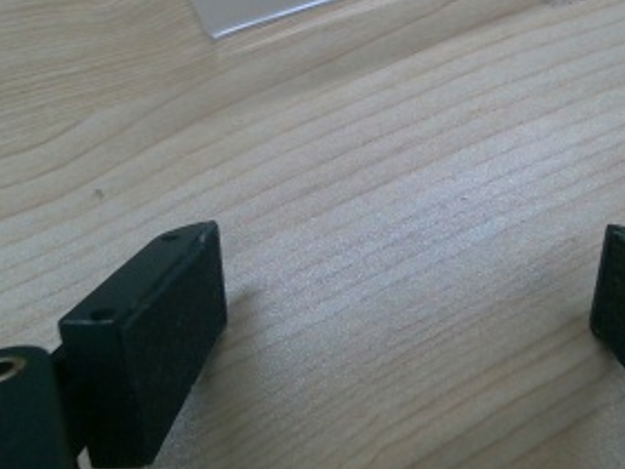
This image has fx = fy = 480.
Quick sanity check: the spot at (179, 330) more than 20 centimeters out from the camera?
no
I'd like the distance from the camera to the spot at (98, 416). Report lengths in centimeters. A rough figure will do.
7 centimeters
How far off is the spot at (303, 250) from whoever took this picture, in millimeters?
149 millimeters
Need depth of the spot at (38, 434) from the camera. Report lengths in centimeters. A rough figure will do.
5 centimeters
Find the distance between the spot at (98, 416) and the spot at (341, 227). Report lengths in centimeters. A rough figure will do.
10 centimeters
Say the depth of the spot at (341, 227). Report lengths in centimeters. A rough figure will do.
15 centimeters
